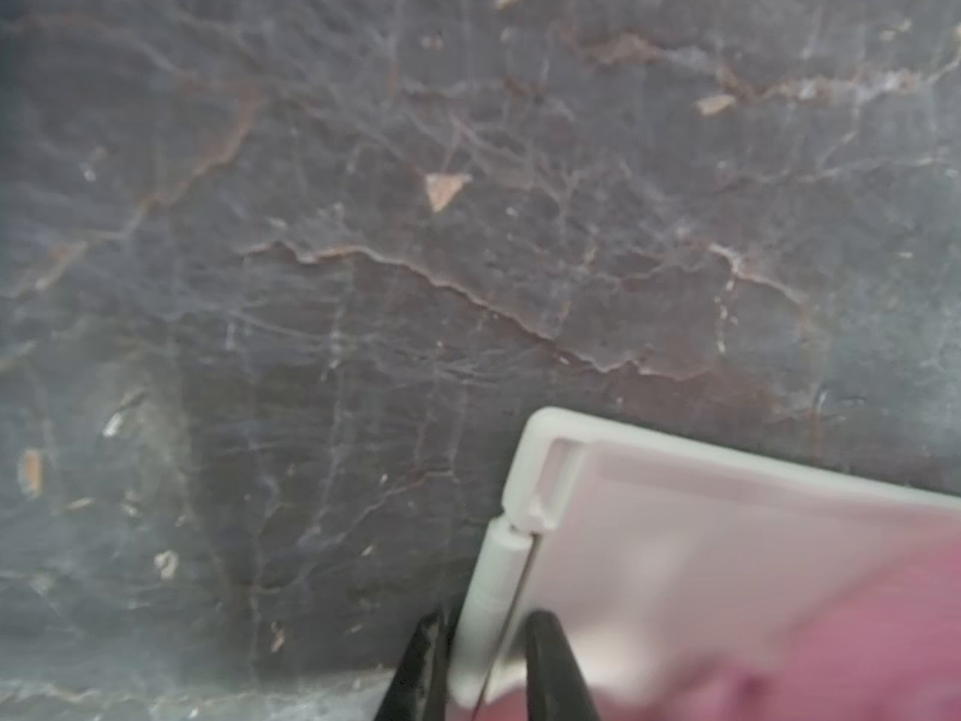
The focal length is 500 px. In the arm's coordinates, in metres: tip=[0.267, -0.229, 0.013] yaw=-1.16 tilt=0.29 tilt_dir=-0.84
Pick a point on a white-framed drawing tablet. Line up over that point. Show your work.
White-framed drawing tablet: at (652, 542)
Going straight down, the gripper lands at: (481, 649)
Offset right in the picture ≈ 0.035 m
Offset up in the picture ≈ 0.015 m
Picture right, in the arm's axes = (cos(yaw), sin(yaw)) = (cos(-1.16), sin(-1.16)) = (0.399, -0.917)
Picture up, in the arm's axes = (-sin(yaw), cos(yaw)) = (0.917, 0.399)
Move = offset right × picture right + offset up × picture up = 0.035 × (0.399, -0.917) + 0.015 × (0.917, 0.399) = (0.028, -0.026) m
Target = tip + move = (0.267, -0.229) + (0.028, -0.026) = (0.295, -0.255) m
Length of the move = √(0.028² + (-0.026)²) = 0.038 m
Lined up already (within 0.02 m)? 0.038 ≥ 0.02, so no
